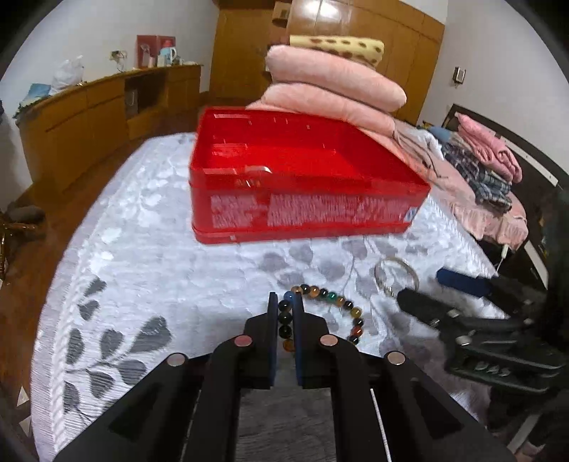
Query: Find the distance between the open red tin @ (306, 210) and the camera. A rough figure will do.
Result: 7 inches.
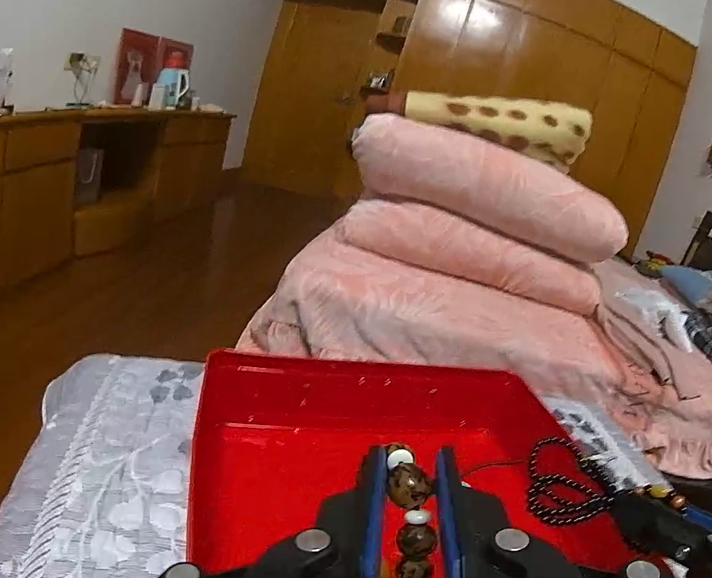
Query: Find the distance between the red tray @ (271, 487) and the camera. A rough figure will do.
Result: 10 inches.
